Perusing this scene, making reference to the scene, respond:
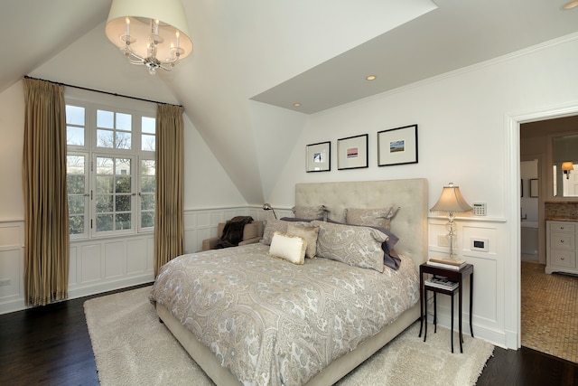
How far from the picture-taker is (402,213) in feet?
9.67

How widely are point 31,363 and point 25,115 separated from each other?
2635 millimetres

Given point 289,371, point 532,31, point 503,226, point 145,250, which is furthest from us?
point 145,250

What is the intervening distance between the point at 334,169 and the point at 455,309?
2.09 m

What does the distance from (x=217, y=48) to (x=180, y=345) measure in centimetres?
304

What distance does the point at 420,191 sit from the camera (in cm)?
282

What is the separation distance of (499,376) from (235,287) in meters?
2.02

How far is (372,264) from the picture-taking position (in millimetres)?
2430

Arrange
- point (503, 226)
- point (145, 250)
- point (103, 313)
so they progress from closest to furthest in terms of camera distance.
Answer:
1. point (503, 226)
2. point (103, 313)
3. point (145, 250)

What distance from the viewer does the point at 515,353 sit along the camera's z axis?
2.29m

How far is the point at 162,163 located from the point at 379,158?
3.13 metres

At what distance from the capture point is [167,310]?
8.32 feet

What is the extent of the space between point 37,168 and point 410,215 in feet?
13.9

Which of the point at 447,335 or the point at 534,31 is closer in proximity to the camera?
the point at 534,31

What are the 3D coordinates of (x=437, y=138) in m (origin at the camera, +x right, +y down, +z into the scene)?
(1.53, -0.56, 2.83)

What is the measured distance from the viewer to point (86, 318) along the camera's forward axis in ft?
9.65

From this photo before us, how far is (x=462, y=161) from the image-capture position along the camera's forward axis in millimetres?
2662

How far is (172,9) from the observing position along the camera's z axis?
1.87 metres

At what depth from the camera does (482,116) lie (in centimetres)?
253

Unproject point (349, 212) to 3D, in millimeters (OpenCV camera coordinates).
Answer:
(720, 235, 3248)

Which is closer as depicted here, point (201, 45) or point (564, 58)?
point (564, 58)

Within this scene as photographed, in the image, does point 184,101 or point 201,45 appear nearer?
point 201,45

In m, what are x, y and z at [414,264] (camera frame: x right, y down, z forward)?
(1.29, 0.73, 2.83)
